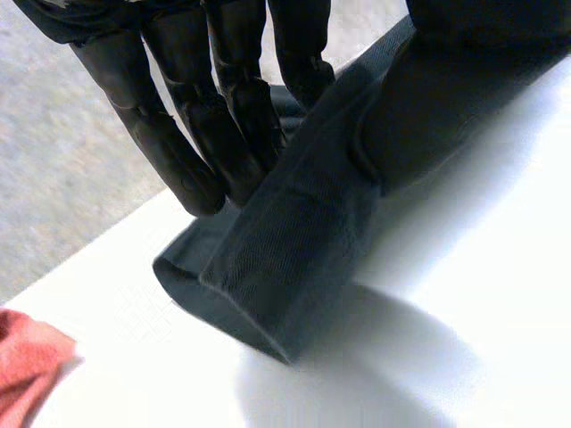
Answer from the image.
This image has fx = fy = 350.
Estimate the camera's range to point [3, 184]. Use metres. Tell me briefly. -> Looks like 0.525 metres.
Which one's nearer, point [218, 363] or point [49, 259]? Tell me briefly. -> Looks like point [218, 363].
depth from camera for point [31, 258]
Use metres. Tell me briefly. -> The camera is 0.558 metres from point [31, 258].
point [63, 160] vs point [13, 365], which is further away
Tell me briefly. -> Farther: point [63, 160]
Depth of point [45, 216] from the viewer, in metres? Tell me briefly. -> 0.560 metres, roughly.
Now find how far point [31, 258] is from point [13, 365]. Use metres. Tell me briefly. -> Around 0.386 metres, point to point.
